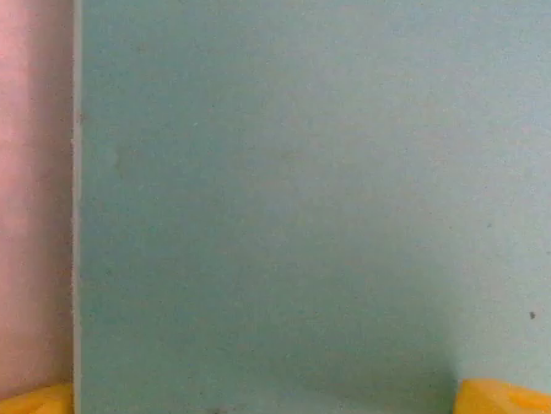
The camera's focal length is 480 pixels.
How far does the folder at (365, 177) lie from the point of view of this shot?
a: 1.8 in
b: 8.4 in
c: 3.9 in
c
Not the pixel distance, the real one: how far is the folder at (365, 177) from the spot at pixel (195, 316)?
a: 3.5 in
b: 1.7 in
b
Where along the depth axis is the spot at pixel (54, 173), counting from the camera?
a: 1.5 in
b: 3.1 in
b
